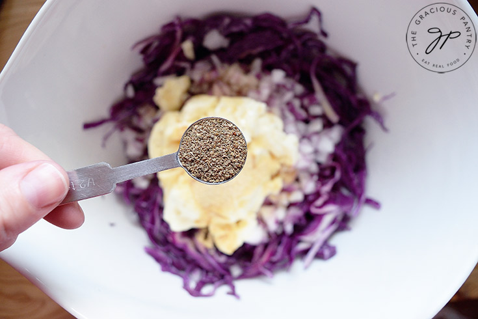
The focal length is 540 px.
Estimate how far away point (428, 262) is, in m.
0.21
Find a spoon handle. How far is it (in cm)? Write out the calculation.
Pixel: (112, 176)
Endpoints: (63, 199), (176, 159)
Span in the image = sqrt((176 - 63)**2 + (199 - 159)**2) = 120 px
True span ~ 4.1 cm
Distance from the camera = focal length * true span / span in the image = 540 * 4.1 / 120 = 18.4 cm
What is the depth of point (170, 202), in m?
0.23
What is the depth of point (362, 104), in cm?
24.5
